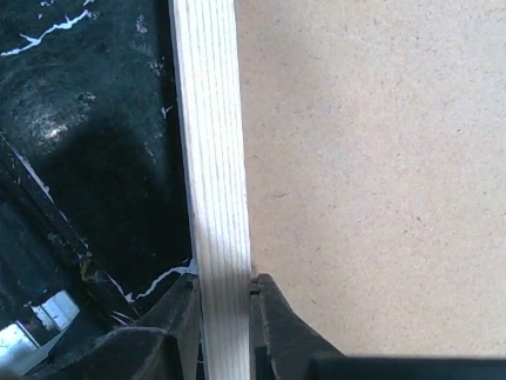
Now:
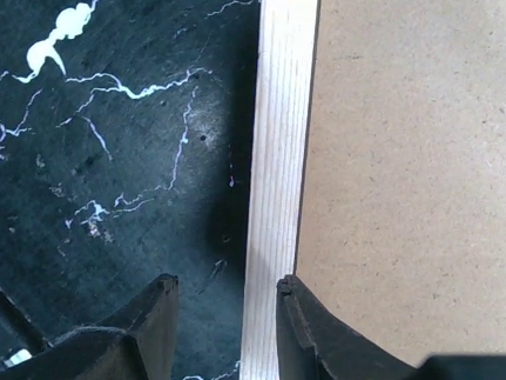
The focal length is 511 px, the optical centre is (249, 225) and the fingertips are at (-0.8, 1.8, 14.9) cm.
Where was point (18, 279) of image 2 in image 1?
[79, 188]
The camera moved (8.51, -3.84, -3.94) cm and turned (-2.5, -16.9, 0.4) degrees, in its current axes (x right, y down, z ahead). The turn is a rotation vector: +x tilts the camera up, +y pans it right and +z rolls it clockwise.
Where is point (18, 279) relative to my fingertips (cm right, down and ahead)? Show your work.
In image 1: (79, 188)
Lens distortion: small
With the camera's turn undone = (79, 188) rotated by (2.5, 16.9, -0.4) degrees = (235, 168)
Shift in x = 235 - 18 = 217 px
Pixels from centre = 235 - 249 = -14 px
Depth = (focal length * move right - pixels from centre * move ahead) / shift = (511 * 8.51 - (-14) * (-3.94)) / 217 = (4348.61 - 55.16) / 217 = 4293.45 / 217 = 19.8 cm
Right of the camera = (x - centre x) * depth / focal length = (18 - 249) * 19.8 / 511 = -9.0 cm
Down from the camera = (y - centre y) * depth / focal length = (279 - 225) * 19.8 / 511 = 2.1 cm
Offset = (right, down, depth) - fingertips = (-9.0, 2.1, 19.8) - (-0.8, 1.8, 14.9) = (-8.2, 0.3, 4.9) cm
Would the fingertips close on that exact spot? no
